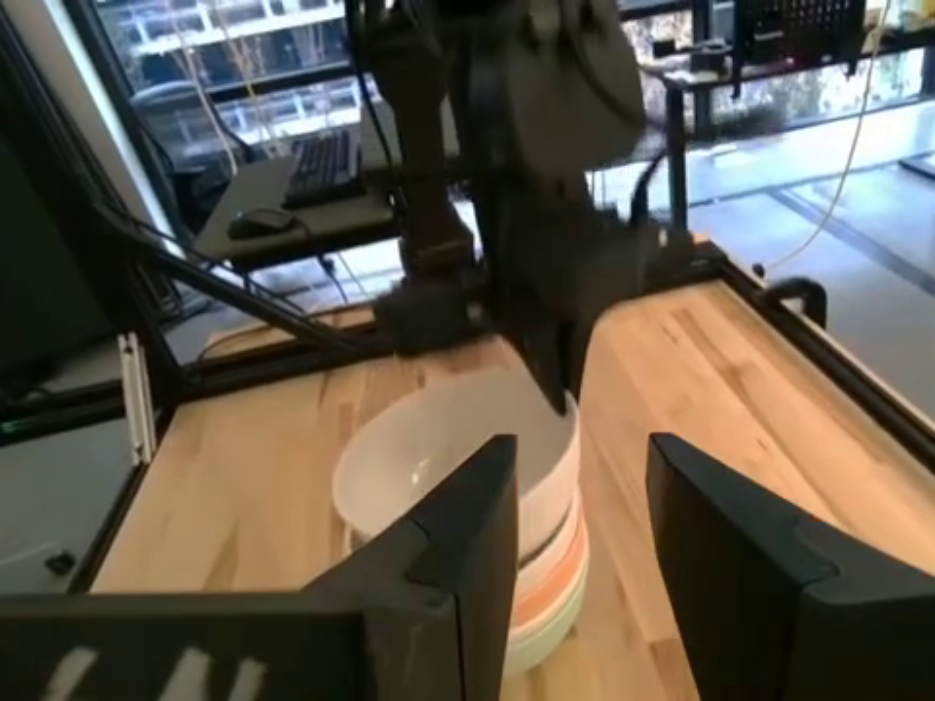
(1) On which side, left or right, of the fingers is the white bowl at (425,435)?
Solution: Left
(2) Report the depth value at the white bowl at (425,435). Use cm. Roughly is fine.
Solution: About 45 centimeters
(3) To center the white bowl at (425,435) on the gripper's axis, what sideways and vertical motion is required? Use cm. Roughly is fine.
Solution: Left: 8 centimeters; down: 16 centimeters
